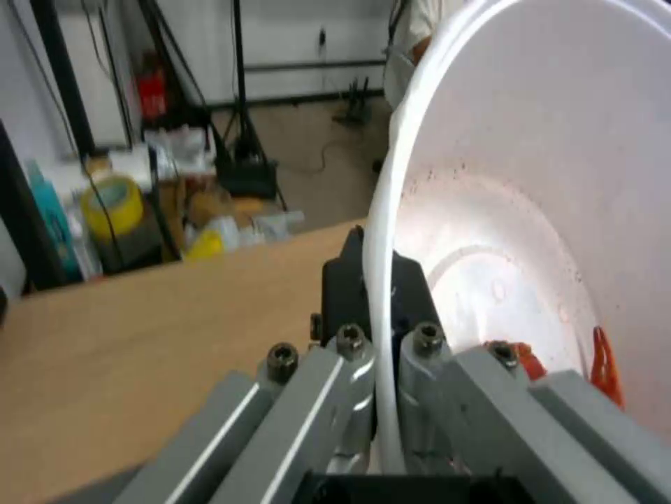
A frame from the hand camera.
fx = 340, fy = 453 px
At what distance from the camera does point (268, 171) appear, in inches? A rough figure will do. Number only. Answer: 80
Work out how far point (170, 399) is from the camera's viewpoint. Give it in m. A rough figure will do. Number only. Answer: 0.46
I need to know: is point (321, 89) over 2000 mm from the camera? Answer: Yes
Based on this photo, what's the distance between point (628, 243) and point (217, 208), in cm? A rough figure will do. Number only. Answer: 164
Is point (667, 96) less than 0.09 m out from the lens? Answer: No
